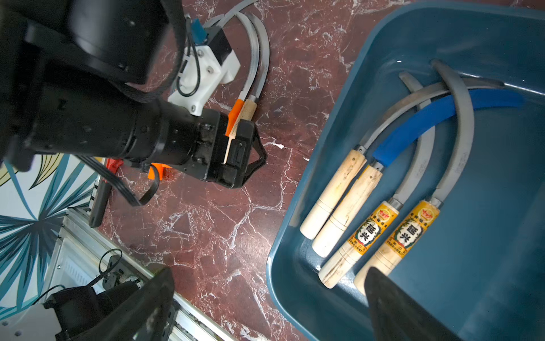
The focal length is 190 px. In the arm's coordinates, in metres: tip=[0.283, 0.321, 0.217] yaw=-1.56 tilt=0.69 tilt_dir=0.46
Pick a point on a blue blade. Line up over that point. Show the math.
Blue blade: at (440, 110)
Where the gripper would land: (312, 227)
Gap right in the picture ≈ 0.153 m
Gap up in the picture ≈ 0.136 m
Picture right, in the arm's axes = (cos(yaw), sin(yaw)) = (cos(-1.56), sin(-1.56)) = (0.011, -1.000)
Picture up, in the arm's axes = (-sin(yaw), cos(yaw)) = (1.000, 0.011)
Move = gap right · picture right + gap up · picture up = 0.153 · (0.011, -1.000) + 0.136 · (1.000, 0.011) = (0.138, -0.152) m
New position = tip + move = (0.283, 0.321) + (0.138, -0.152) = (0.421, 0.169) m
Distance to move = √(0.138² + (-0.152)²) = 0.205 m
Lined up before the move (within 0.02 m)? 0.205 ≥ 0.02, so no
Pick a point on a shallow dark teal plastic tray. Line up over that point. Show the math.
Shallow dark teal plastic tray: at (472, 271)
Where the gripper would land: (312, 227)
Gap right in the picture ≈ 0.175 m
Gap up in the picture ≈ -0.038 m
Picture right, in the arm's axes = (cos(yaw), sin(yaw)) = (cos(-1.56), sin(-1.56)) = (0.011, -1.000)
Picture up, in the arm's axes = (-sin(yaw), cos(yaw)) = (1.000, 0.011)
Move = gap right · picture right + gap up · picture up = 0.175 · (0.011, -1.000) + (-0.038) · (1.000, 0.011) = (-0.036, -0.175) m
New position = tip + move = (0.283, 0.321) + (-0.036, -0.175) = (0.247, 0.146) m
Distance to move = √((-0.036)² + (-0.175)²) = 0.179 m
Lined up before the move (within 0.02 m)? 0.179 ≥ 0.02, so no
